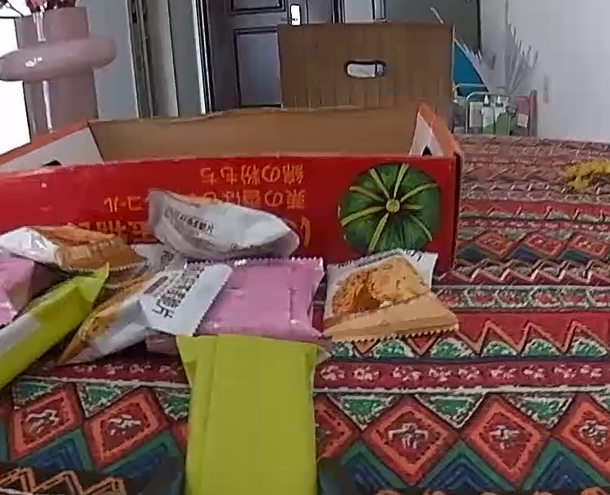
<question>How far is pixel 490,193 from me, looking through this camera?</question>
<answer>Roughly 51.7 centimetres.</answer>
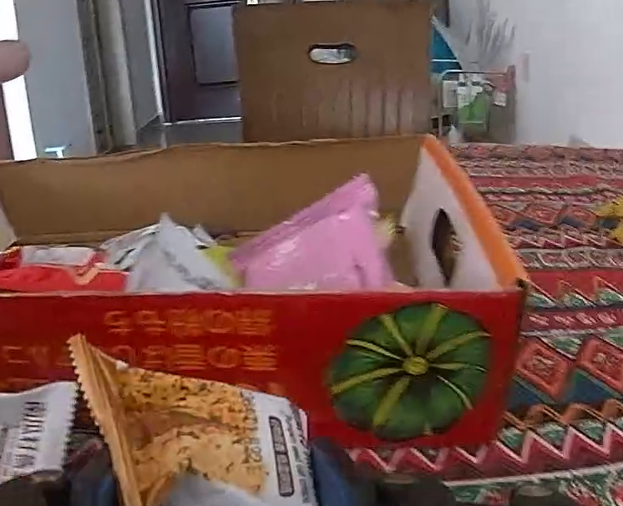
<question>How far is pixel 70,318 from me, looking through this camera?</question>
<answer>Roughly 20.7 centimetres.</answer>
